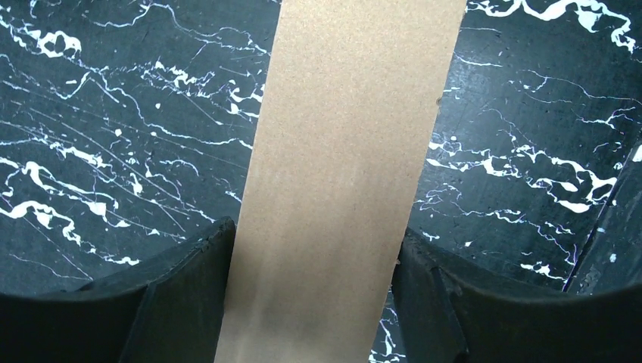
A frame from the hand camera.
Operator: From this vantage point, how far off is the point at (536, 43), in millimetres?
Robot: I'd estimate 272 millimetres.
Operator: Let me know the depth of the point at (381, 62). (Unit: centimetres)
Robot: 11.0 centimetres or so.
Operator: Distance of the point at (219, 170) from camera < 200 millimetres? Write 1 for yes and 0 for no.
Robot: 0
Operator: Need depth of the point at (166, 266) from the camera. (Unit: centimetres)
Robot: Depth: 8.9 centimetres.
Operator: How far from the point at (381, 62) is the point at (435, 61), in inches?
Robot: Estimated: 0.7 inches.
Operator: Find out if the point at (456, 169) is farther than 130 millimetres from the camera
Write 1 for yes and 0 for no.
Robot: 1
